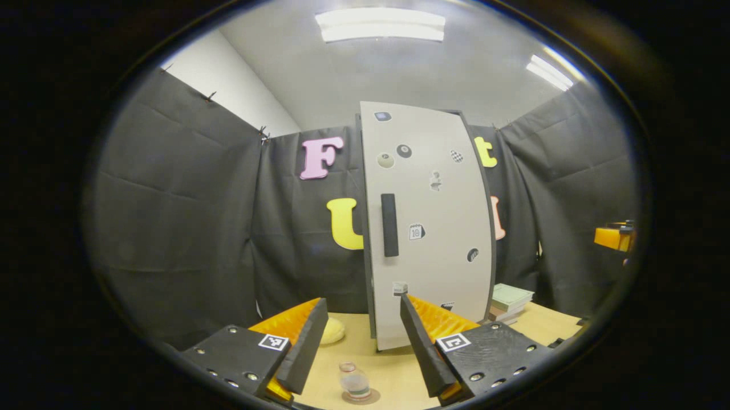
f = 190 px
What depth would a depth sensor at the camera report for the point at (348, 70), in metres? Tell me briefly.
Its depth is about 1.538 metres.
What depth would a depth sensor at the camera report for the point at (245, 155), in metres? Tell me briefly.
Its depth is about 1.018 metres.
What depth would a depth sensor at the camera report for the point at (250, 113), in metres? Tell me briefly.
Its depth is about 1.365 metres.
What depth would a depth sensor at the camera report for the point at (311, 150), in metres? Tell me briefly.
Its depth is about 1.175 metres.
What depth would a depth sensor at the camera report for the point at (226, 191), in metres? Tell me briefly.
Its depth is about 0.840 metres.
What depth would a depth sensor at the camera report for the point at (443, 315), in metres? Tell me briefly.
Its depth is about 0.098 metres.
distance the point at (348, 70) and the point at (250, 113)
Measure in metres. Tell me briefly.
Just about 1.239 metres.
